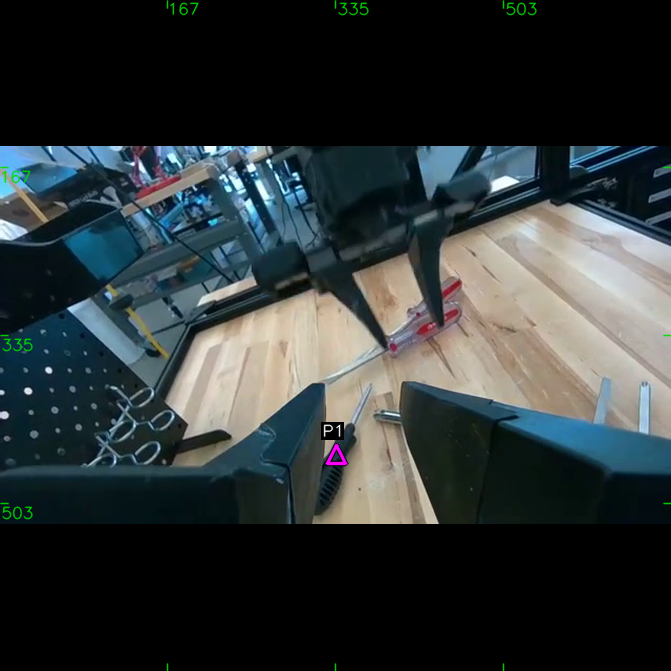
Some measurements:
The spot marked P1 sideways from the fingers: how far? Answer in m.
Left: 0.013 metres.
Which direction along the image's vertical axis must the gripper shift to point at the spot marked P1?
Down.
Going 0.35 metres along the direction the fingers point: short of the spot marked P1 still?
No.
